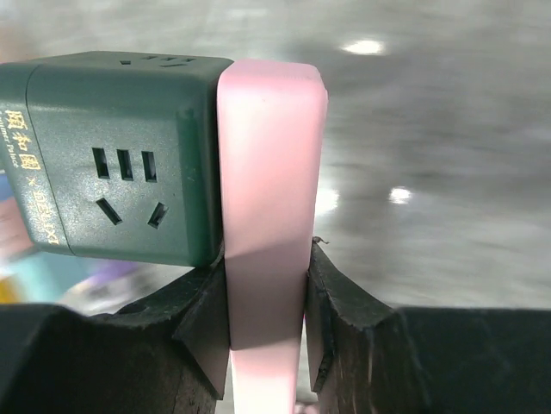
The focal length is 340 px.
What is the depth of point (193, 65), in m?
0.10
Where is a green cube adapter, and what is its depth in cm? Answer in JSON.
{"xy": [109, 147], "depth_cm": 8.4}
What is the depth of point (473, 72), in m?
0.15
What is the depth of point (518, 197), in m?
0.16
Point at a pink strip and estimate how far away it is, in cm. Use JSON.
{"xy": [272, 103], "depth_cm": 8.2}
